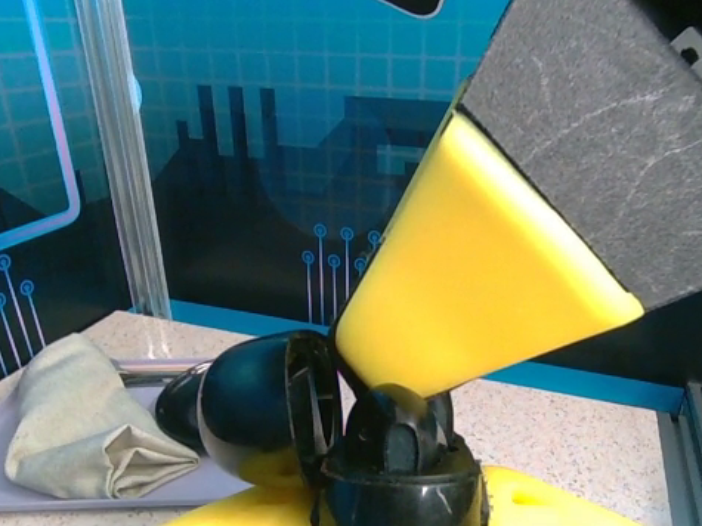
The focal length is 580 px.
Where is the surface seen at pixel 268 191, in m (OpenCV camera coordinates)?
(-0.104, -0.091, 0.749)

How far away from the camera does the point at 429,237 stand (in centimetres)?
7.4

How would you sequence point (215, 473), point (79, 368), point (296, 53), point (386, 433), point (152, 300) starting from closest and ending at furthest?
point (386, 433) < point (215, 473) < point (79, 368) < point (296, 53) < point (152, 300)

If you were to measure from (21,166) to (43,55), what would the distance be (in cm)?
12.8

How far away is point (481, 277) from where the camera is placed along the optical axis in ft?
0.240

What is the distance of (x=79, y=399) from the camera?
57.1 centimetres

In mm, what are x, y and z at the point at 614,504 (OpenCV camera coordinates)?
(224, 206, 464)

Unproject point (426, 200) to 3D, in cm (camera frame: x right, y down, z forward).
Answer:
(1.0, -0.8, 7.3)

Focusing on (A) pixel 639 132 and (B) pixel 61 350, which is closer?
(A) pixel 639 132

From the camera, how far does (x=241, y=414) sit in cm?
6.8

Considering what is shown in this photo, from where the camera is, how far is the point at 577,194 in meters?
0.072

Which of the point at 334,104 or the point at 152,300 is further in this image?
the point at 152,300

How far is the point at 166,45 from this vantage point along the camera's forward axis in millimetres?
726

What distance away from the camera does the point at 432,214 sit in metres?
0.073

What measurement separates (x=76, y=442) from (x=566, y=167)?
0.518m

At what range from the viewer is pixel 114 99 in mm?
749

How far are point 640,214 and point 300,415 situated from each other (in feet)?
0.164

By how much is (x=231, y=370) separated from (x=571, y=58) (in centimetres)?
6.0

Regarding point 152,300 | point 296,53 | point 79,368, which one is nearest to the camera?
point 79,368

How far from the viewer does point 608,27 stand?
0.253ft

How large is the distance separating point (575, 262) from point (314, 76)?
2.103 feet

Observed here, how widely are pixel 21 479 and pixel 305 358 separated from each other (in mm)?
522

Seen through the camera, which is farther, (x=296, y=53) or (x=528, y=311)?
(x=296, y=53)
